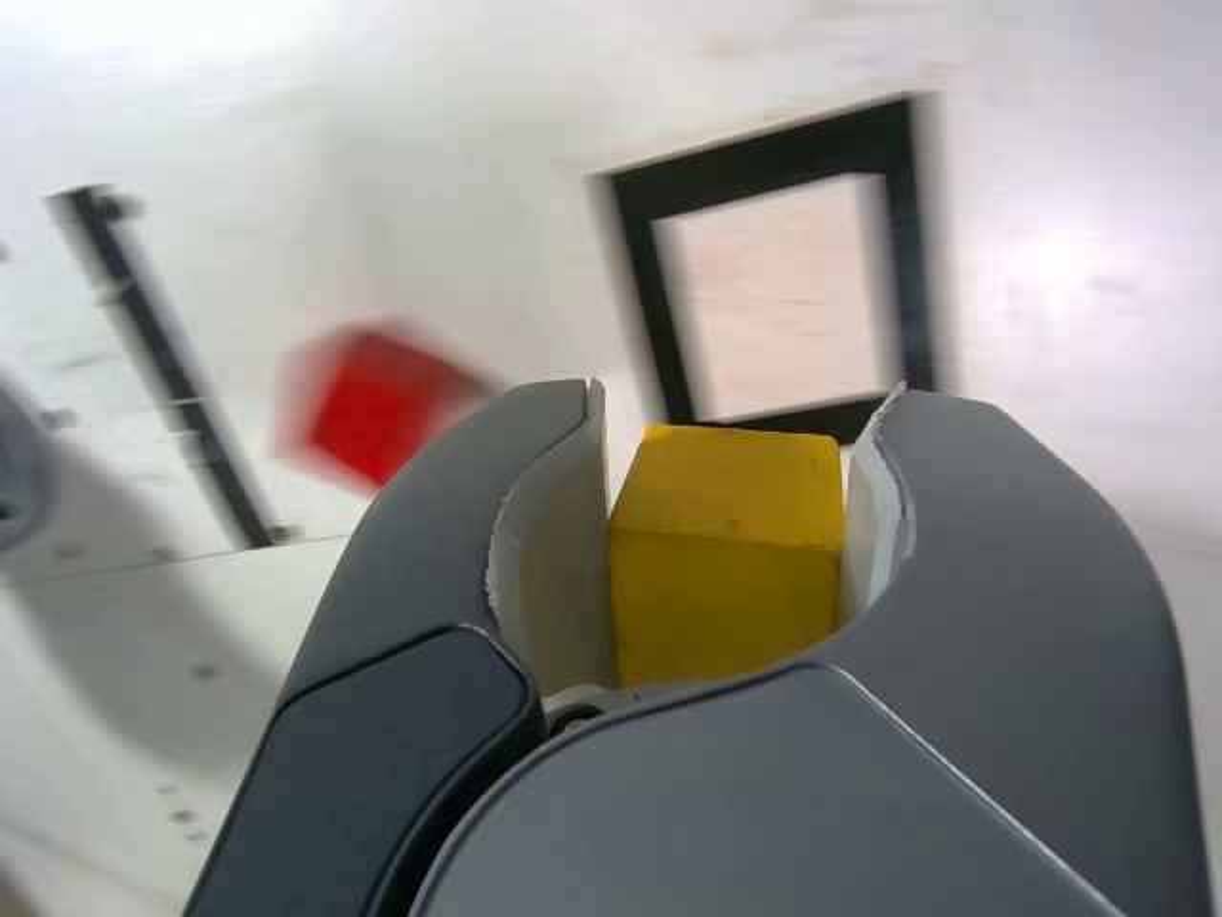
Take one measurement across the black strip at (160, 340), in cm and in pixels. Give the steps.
Actual size ≈ 14.1 cm
Edges: (75, 191), (266, 526)
Size in the image = √((266 - 75)² + (526 - 191)²) = 386 px
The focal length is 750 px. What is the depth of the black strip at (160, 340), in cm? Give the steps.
Distance = focal length · actual size / size in the image = 750 · 14.1 / 386 = 27.4 cm
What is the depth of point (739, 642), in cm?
11.3
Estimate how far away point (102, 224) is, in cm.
26.5
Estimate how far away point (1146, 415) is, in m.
0.24
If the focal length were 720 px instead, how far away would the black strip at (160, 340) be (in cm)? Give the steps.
Distance = focal length · actual size / size in the image = 720 · 14.1 / 386 = 26.3 cm
